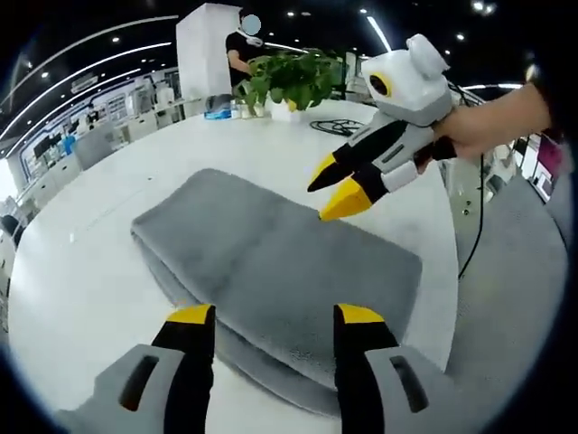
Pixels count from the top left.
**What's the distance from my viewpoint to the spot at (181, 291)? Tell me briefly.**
In camera coordinates, the spot at (181, 291) has a depth of 168 mm.

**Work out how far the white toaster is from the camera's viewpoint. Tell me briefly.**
This photo doesn't show any white toaster.

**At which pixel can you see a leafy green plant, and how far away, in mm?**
(287, 80), 502 mm

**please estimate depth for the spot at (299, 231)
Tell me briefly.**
From the viewpoint of this photo, the spot at (299, 231) is 215 mm away.

